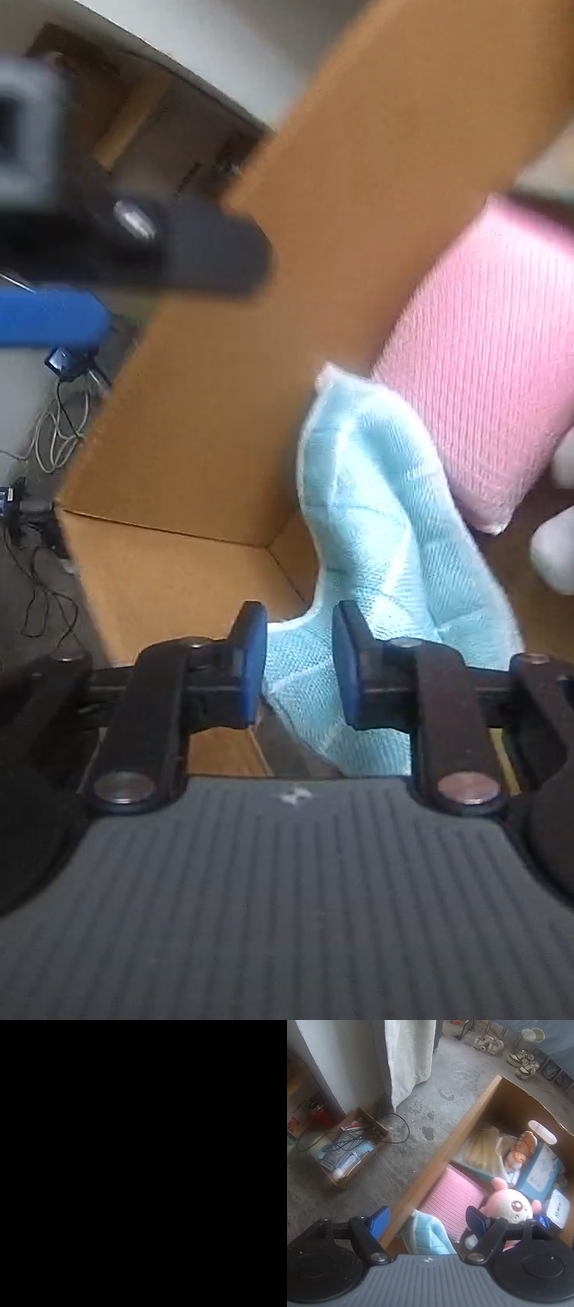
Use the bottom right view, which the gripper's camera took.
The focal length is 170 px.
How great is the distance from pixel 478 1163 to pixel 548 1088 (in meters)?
1.25

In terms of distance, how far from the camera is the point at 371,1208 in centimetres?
62.9

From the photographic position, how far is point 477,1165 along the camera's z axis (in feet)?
0.92

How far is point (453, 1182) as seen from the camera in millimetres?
265

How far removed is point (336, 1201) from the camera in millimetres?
617

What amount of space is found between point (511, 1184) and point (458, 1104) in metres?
0.65

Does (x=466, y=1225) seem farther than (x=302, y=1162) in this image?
No

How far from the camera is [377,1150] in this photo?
68.8 cm

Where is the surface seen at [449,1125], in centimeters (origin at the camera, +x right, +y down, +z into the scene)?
(9.0, -18.4, 77.5)

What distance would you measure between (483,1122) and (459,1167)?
0.12 meters

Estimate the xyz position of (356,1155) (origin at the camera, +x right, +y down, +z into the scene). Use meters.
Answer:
(-0.299, -0.035, 0.621)

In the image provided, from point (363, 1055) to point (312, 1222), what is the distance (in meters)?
0.72

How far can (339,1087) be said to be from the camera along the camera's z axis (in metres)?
0.49

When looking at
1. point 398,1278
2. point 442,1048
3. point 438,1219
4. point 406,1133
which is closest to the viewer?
point 398,1278

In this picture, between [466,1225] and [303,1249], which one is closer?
[303,1249]

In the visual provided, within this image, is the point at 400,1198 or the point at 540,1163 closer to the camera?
the point at 540,1163

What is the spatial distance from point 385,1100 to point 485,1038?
97.0cm

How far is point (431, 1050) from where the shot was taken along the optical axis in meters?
0.66

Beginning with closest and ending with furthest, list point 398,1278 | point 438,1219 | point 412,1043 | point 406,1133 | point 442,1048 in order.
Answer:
point 398,1278, point 438,1219, point 412,1043, point 406,1133, point 442,1048

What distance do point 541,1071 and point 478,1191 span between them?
4.580 feet

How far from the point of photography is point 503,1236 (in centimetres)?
7.1

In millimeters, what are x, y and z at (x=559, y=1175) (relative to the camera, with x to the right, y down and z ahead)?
(281, 22, 278)

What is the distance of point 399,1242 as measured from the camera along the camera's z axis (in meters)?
0.25
